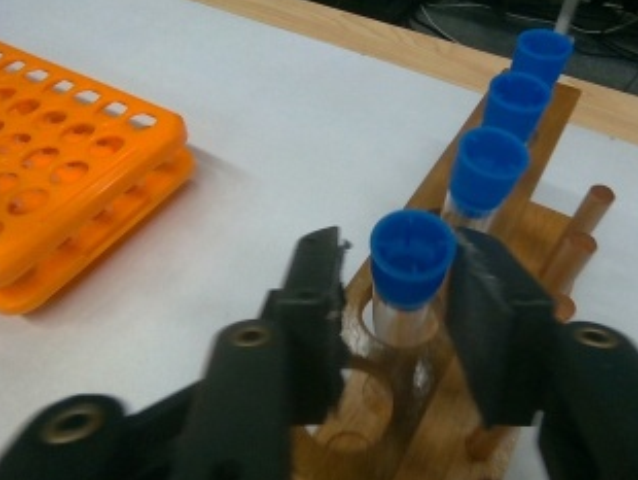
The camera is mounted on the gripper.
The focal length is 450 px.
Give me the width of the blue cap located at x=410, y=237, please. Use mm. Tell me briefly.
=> Best guess: 14 mm.
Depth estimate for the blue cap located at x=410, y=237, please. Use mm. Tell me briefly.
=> Close to 82 mm.
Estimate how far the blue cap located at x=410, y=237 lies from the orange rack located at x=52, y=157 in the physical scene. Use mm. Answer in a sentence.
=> The distance is about 220 mm.
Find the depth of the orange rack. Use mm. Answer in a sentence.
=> The camera is 225 mm from the orange rack.
